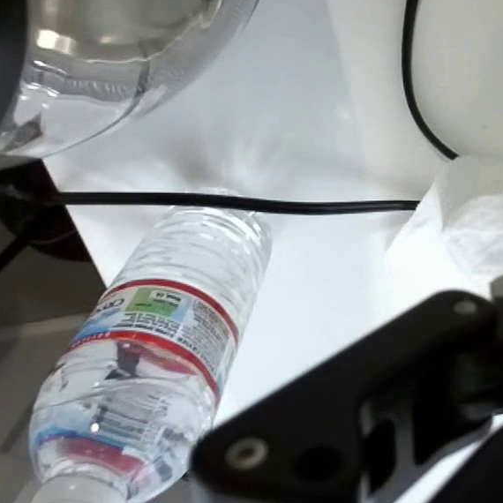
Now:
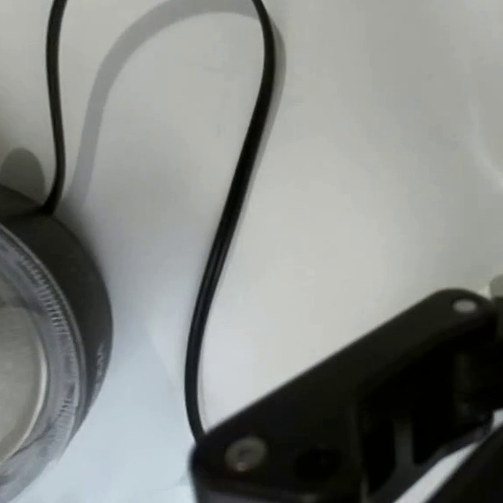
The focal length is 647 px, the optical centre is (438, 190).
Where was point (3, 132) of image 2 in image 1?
out of view
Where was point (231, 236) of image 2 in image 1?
out of view
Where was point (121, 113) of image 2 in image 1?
out of view
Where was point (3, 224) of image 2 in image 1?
out of view
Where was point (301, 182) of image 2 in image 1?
out of view
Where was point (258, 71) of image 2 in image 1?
out of view
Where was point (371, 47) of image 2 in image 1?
out of view
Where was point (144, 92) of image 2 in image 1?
out of view
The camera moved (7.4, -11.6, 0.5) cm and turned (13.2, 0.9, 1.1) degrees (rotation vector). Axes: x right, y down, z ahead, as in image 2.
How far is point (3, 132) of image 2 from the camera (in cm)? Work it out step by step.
Match in image 1: out of view, so can't triangulate
Depth ≈ 30.2 cm
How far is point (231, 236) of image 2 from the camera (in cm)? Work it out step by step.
Match in image 1: out of view, so can't triangulate
Depth ≈ 31.9 cm
